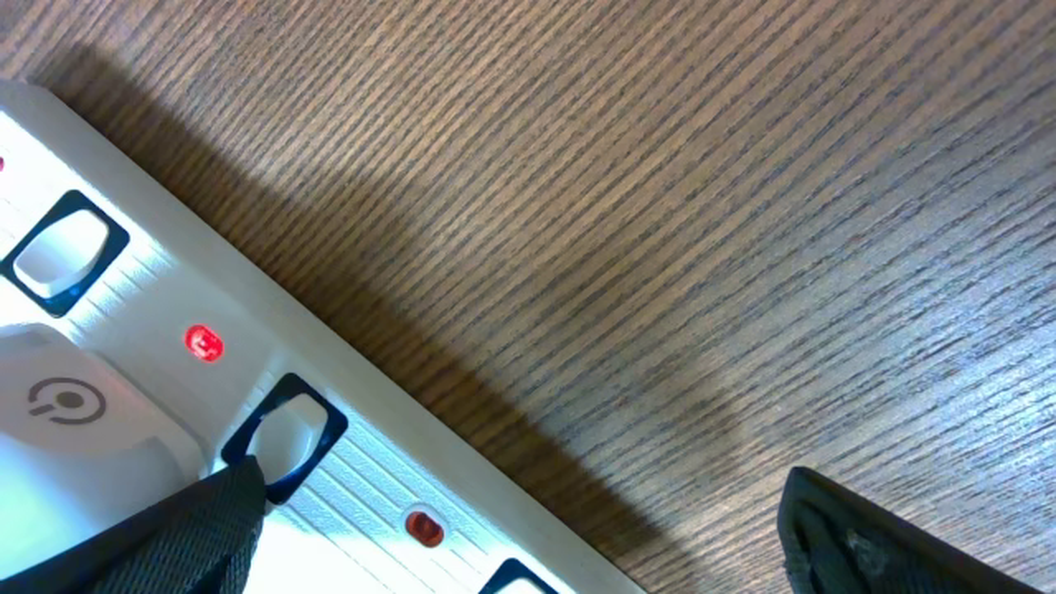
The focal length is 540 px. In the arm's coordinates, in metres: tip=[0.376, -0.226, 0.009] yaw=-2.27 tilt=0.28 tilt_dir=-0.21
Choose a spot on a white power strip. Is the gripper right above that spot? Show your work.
White power strip: at (177, 282)
Spot straight below the gripper: (535, 440)
Error right in the picture ≈ -0.066 m
Error up in the picture ≈ 0.036 m
Picture right, in the arm's axes = (cos(yaw), sin(yaw)) = (cos(-2.27), sin(-2.27)) = (-0.644, -0.765)
Picture up, in the arm's axes = (-sin(yaw), cos(yaw)) = (0.765, -0.644)
Move = error right × picture right + error up × picture up = -0.066 × (-0.644, -0.765) + 0.036 × (0.765, -0.644) = (0.070, 0.027) m
Goal = tip + move = (0.376, -0.226) + (0.070, 0.027) = (0.446, -0.199) m
Distance to move = √(0.070² + 0.027²) = 0.075 m
Lined up (within 0.02 m)? 0.075 ≥ 0.02, so no
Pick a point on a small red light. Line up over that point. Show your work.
Small red light: at (203, 344)
Spot straight below the gripper: (535, 440)
Error right in the picture ≈ -0.061 m
Error up in the picture ≈ 0.024 m
Picture right, in the arm's axes = (cos(yaw), sin(yaw)) = (cos(-2.27), sin(-2.27)) = (-0.644, -0.765)
Picture up, in the arm's axes = (-sin(yaw), cos(yaw)) = (0.765, -0.644)
Move = error right × picture right + error up × picture up = -0.061 × (-0.644, -0.765) + 0.024 × (0.765, -0.644) = (0.058, 0.031) m
Goal = tip + move = (0.376, -0.226) + (0.058, 0.031) = (0.434, -0.195) m
Distance to move = √(0.058² + 0.031²) = 0.066 m
Lined up to begin with (within 0.02 m)? 0.066 ≥ 0.02, so no
